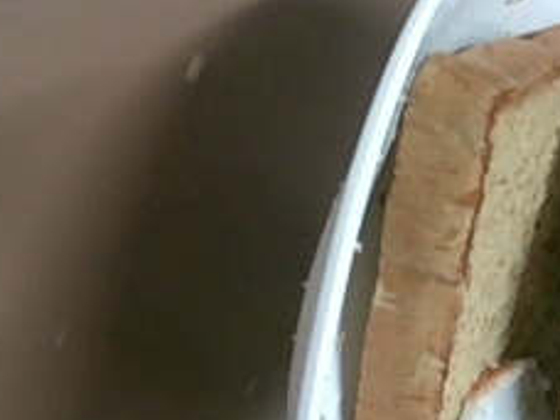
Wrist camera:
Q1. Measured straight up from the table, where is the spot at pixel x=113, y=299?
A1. Its height is 0 millimeters.

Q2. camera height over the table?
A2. It's 155 millimeters up.

